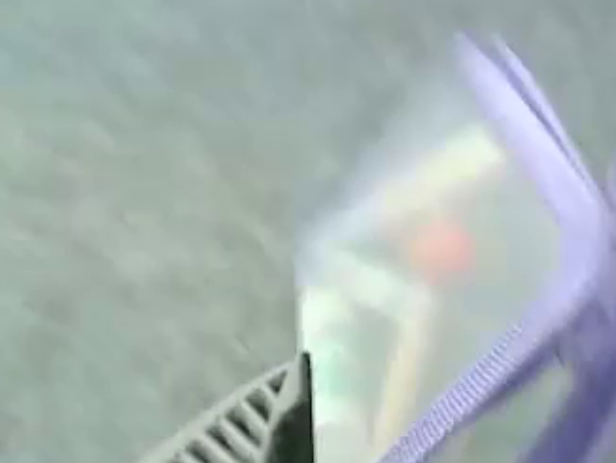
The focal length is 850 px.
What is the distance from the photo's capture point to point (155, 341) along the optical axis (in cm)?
35.4

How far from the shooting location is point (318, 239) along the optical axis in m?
0.39

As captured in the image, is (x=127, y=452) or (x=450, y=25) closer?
(x=127, y=452)

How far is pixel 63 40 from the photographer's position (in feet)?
1.43

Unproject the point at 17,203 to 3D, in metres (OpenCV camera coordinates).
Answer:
(-0.125, -0.012, 0.384)

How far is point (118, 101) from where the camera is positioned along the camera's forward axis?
41.7 cm

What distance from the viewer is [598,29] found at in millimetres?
469

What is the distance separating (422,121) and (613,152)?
0.10m

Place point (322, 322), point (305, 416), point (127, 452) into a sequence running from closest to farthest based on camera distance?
point (305, 416)
point (127, 452)
point (322, 322)

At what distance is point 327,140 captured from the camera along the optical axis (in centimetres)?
41.5

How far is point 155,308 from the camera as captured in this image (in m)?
0.36

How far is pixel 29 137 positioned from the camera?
0.40m

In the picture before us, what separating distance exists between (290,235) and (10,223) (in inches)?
4.66

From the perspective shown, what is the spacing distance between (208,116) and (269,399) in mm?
309

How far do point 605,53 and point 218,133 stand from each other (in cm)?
21.7

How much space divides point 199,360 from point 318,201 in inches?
3.69

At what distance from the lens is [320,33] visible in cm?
45.1

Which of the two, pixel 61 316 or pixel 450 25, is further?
pixel 450 25

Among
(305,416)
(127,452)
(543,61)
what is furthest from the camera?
(543,61)

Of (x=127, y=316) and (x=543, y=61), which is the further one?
(x=543, y=61)

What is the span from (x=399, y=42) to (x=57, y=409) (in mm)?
250

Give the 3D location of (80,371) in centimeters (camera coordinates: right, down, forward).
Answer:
(-8.9, 5.5, 34.5)

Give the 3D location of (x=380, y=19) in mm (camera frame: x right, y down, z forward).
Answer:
(39, -114, 460)
